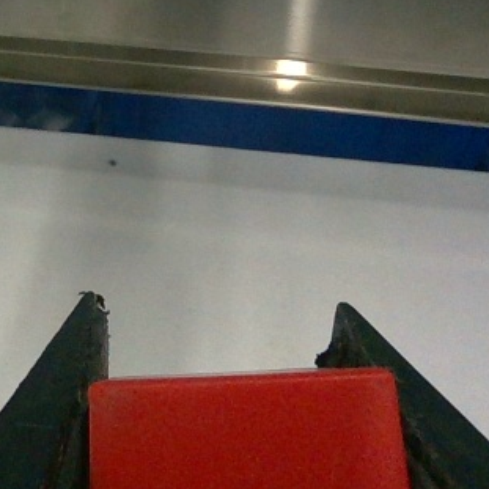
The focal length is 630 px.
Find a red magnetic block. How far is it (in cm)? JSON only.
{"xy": [293, 455], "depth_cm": 6.4}
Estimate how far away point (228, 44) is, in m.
0.35
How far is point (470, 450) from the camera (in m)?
0.07
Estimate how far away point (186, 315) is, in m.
0.37
